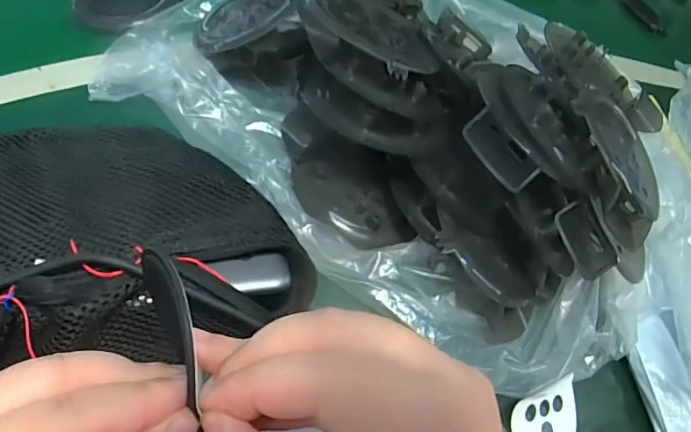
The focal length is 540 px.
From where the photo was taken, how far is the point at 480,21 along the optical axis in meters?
0.41

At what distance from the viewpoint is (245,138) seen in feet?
1.13

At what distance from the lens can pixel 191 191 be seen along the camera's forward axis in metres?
0.27

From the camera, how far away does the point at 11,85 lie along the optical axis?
1.094 ft

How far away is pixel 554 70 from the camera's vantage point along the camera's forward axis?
35.3 cm
